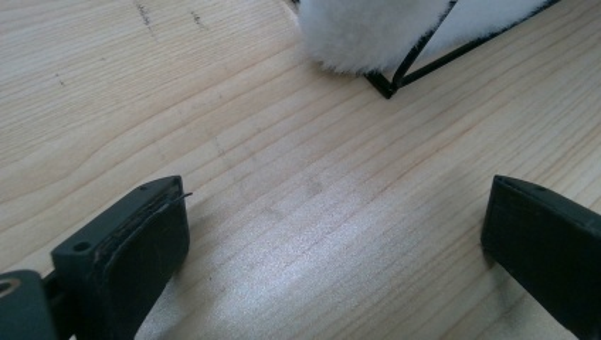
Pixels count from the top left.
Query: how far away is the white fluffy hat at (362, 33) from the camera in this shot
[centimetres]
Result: 10.0 cm
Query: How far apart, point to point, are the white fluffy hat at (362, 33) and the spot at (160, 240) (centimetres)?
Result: 8.6 cm
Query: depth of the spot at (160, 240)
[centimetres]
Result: 7.5 cm
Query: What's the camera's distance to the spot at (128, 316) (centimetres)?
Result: 6.3 cm
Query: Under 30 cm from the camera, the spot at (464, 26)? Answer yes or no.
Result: yes
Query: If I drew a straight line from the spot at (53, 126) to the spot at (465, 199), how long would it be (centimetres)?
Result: 15.6 cm
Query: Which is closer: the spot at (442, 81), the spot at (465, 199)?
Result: the spot at (465, 199)
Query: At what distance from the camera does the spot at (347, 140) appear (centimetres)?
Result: 11.5 cm
